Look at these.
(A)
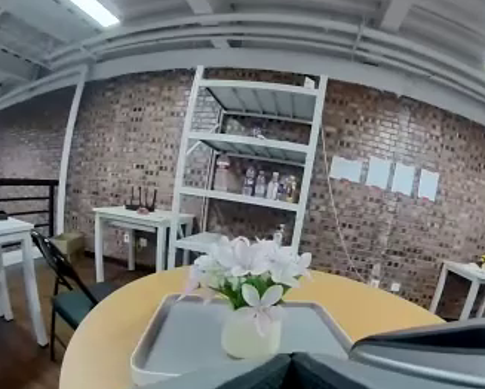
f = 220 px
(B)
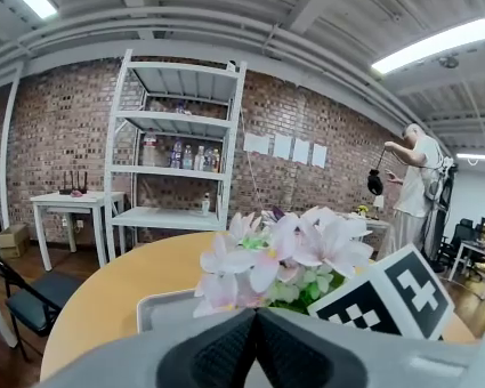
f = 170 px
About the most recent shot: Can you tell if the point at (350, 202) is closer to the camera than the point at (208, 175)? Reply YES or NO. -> NO
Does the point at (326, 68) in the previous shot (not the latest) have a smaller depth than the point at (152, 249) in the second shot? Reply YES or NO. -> NO
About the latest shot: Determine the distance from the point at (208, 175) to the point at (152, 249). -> 0.98 m
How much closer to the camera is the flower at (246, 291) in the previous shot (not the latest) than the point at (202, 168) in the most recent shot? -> 1.17 m
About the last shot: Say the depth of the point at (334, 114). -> 2.32 m
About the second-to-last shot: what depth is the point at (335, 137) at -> 2.15 m
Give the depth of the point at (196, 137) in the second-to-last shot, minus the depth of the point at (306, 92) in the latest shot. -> -0.39 m
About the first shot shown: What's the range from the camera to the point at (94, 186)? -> 2.85 m
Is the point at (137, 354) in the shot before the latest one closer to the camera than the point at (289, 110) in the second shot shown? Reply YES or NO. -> YES
